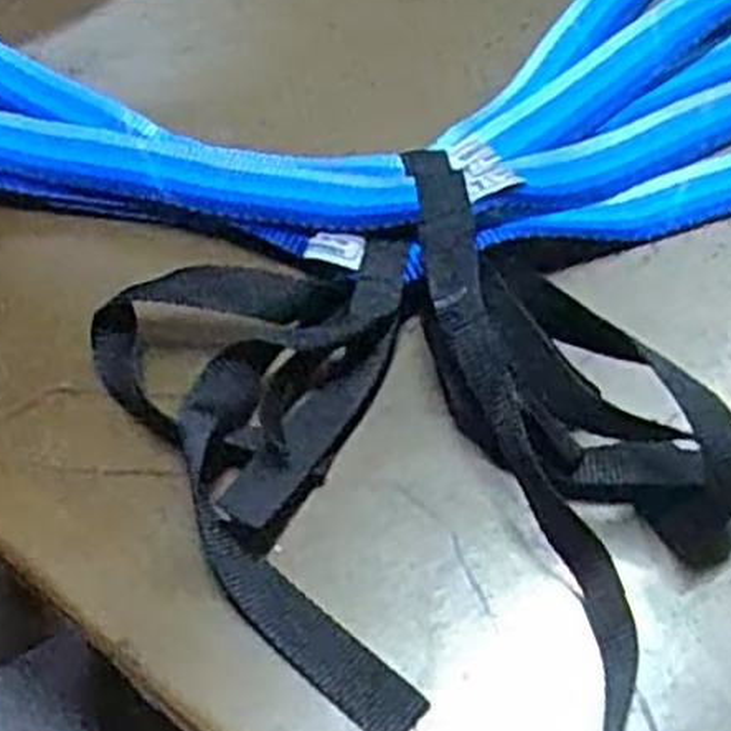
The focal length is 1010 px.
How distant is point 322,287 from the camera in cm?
33.1

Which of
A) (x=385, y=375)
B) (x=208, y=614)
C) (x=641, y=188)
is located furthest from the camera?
(x=641, y=188)

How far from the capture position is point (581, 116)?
377 millimetres

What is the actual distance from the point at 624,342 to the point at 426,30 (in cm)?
26.4

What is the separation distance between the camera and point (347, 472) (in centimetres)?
30.2

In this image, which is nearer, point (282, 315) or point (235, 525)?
point (235, 525)

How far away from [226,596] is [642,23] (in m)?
0.27

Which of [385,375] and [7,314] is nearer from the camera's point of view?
[385,375]

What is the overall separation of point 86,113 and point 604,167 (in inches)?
7.55

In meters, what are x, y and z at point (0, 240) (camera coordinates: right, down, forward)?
(-0.132, -0.045, 0.378)

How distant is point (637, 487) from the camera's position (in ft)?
0.94

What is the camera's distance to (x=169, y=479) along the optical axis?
30.8cm

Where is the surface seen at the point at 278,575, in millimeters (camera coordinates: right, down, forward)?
(-25, 60, 287)

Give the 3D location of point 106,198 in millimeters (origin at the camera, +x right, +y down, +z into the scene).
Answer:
(-95, -61, 381)

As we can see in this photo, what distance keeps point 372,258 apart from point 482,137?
68 mm

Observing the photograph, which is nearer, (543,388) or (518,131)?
(543,388)

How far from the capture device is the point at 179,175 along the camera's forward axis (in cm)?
37.3

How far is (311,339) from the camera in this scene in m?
0.32

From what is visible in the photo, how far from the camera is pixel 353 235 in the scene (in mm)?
341

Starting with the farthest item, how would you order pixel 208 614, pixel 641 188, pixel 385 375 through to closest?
pixel 641 188
pixel 385 375
pixel 208 614

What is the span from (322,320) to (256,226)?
0.176ft

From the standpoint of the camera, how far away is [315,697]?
265 millimetres

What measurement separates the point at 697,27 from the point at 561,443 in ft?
0.66
